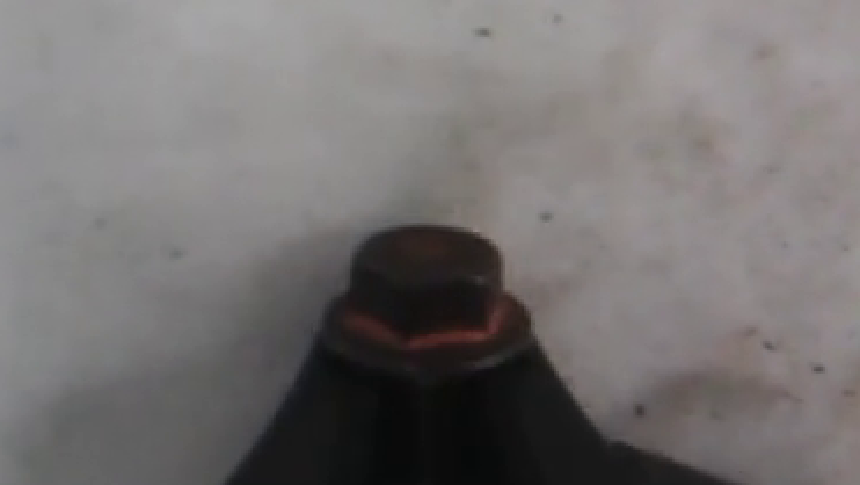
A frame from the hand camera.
the bolt width (real) (mm) ... 18
the bolt observed depth (mm) ... 107
